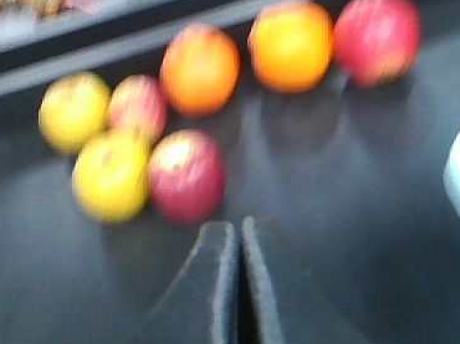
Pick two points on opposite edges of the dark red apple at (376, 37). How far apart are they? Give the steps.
Actual size ≈ 9.3 cm
Edges: (333, 37), (419, 37)
Apparent size = 419 - 333 = 86 px
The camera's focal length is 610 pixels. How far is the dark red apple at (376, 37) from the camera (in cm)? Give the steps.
Distance = focal length * actual size / apparent size = 610 * 9.3 / 86 = 66.0 cm
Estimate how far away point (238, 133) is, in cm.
70.4
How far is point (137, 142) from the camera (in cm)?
64.6
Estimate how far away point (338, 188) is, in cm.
60.8
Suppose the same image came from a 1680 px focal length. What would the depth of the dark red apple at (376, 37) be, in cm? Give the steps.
Distance = focal length * actual size / apparent size = 1680 * 9.3 / 86 = 181.7 cm
